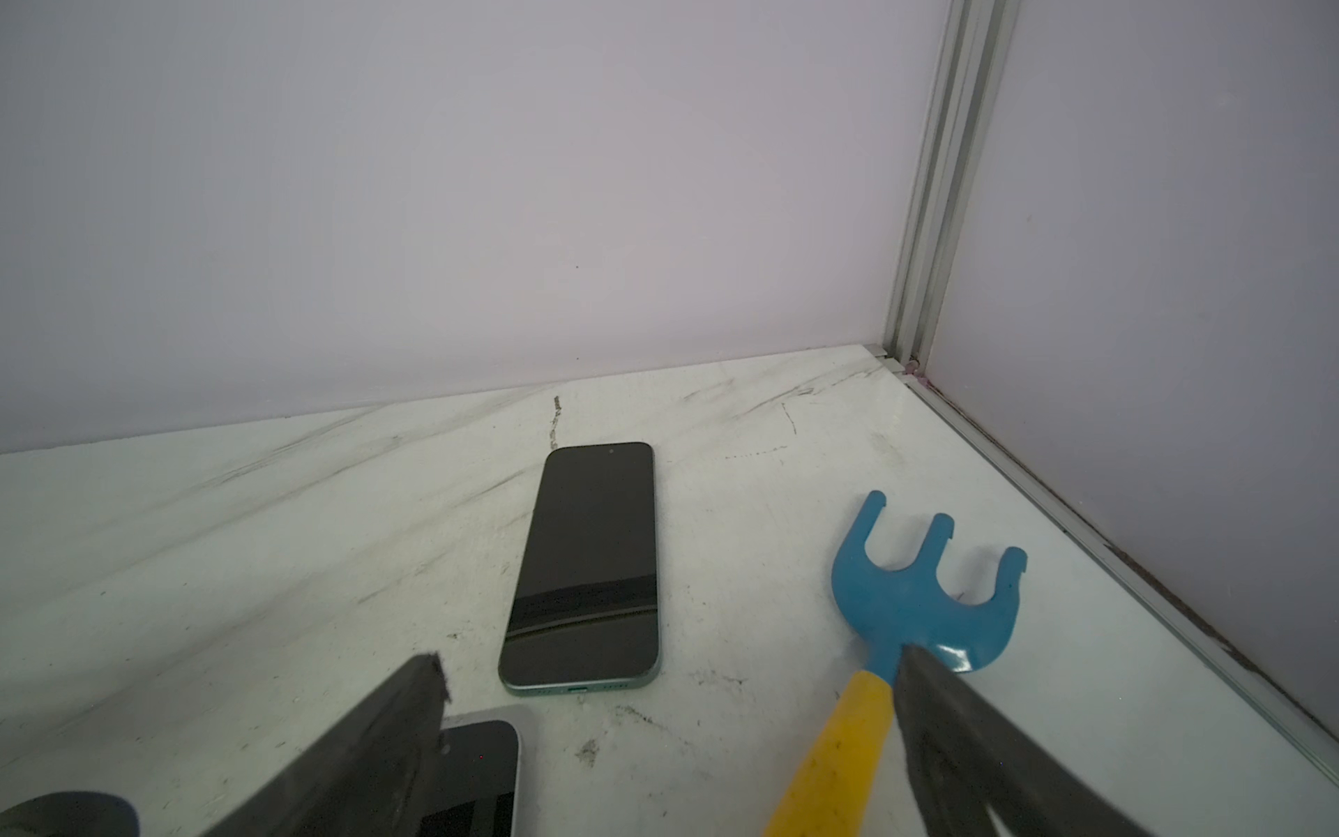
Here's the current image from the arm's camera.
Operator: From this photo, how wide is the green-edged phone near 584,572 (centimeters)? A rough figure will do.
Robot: 7 cm.
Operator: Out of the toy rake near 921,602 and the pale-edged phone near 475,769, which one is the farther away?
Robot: The toy rake.
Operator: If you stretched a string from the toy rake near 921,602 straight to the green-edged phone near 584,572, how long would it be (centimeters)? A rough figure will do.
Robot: 16 cm.
